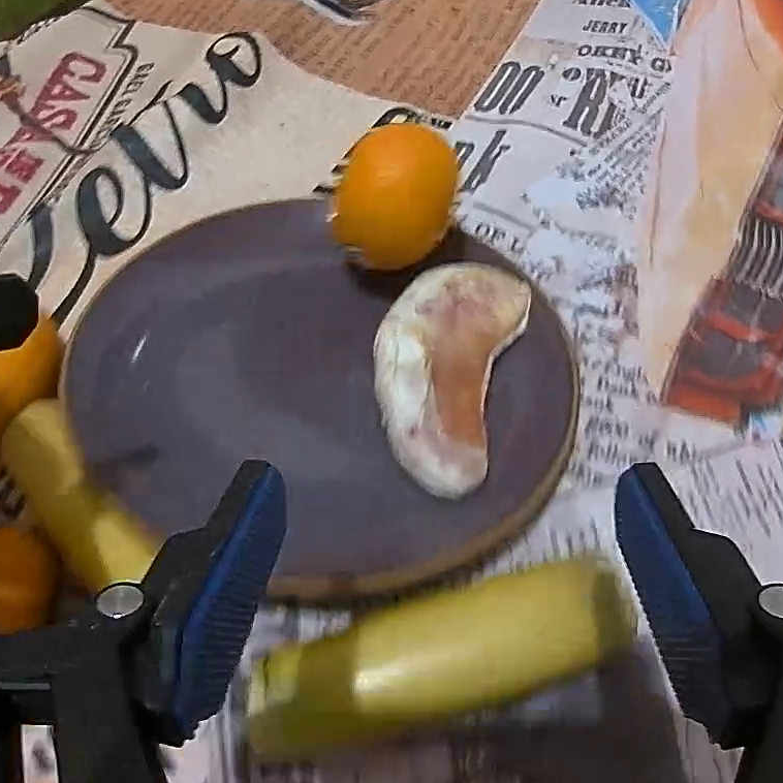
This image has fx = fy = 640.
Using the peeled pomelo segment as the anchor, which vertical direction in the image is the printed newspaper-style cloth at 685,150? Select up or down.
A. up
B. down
A
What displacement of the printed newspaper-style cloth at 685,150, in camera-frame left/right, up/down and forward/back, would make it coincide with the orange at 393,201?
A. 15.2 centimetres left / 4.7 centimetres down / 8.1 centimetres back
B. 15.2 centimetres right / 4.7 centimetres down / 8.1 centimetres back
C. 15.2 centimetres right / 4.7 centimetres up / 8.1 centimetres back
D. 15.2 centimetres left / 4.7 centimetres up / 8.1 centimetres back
A
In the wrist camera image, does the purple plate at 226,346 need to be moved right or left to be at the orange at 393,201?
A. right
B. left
A
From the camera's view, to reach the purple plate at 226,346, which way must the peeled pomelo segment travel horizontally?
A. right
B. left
B
